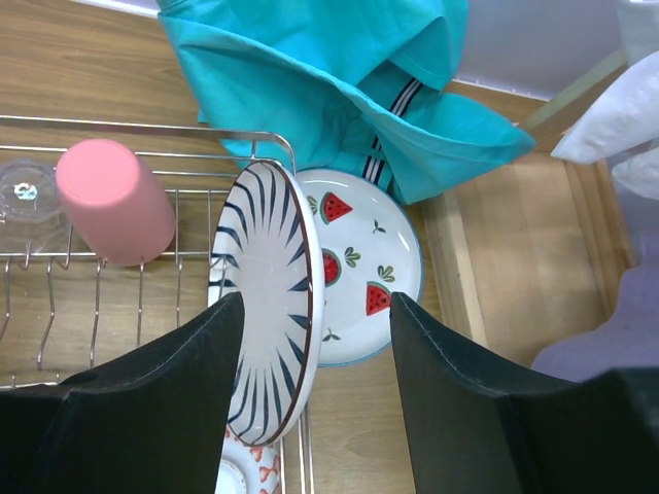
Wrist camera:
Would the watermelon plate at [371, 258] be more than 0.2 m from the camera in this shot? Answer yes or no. yes
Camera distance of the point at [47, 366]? 0.350 m
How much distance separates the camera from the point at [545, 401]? 0.044 m
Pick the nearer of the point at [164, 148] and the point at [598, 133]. the point at [598, 133]
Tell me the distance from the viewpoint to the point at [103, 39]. 0.431 m
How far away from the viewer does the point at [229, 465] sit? 0.293 m
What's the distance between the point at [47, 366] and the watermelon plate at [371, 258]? 0.319 m
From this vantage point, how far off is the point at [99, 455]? 0.060 m
